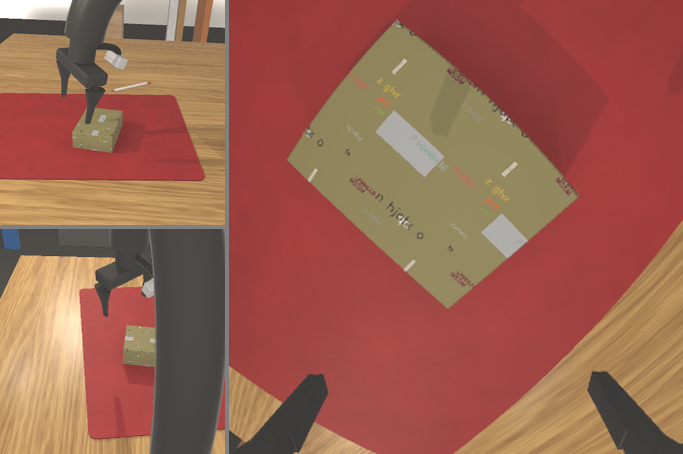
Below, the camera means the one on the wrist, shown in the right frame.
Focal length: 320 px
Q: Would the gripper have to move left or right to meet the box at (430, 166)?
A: The box at (430, 166) lies to the gripper's left.
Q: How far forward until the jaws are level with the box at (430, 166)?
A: The gripper's remaining advance to be level with the box at (430, 166) is 5.5 cm.
